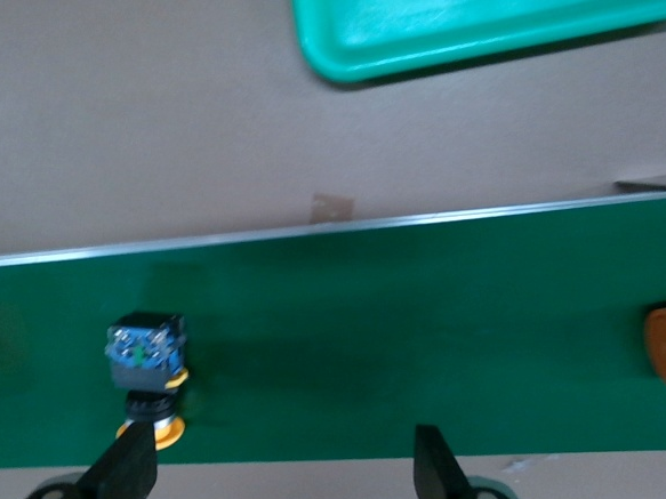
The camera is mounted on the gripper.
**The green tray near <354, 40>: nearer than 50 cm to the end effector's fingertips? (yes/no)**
yes

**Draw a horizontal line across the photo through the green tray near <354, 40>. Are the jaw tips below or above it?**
below

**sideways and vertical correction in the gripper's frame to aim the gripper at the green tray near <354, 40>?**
right by 3.5 cm; up by 19.4 cm

